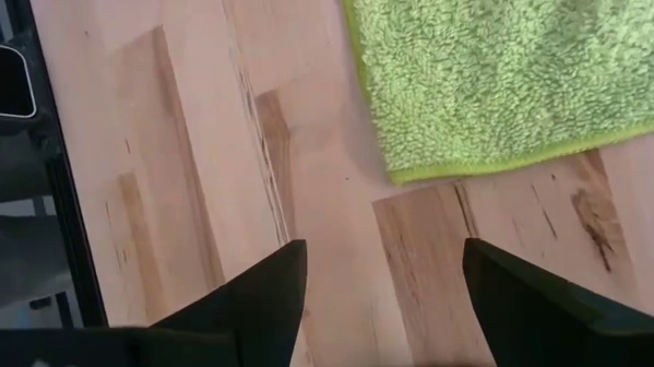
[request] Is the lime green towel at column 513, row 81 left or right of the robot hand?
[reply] right
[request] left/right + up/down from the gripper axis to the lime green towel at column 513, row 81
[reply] 4.9 centimeters to the right; 4.9 centimeters up
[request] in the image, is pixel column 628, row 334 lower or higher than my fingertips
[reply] lower
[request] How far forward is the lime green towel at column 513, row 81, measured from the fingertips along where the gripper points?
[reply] 4.3 centimeters
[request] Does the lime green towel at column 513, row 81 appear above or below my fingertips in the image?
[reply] above
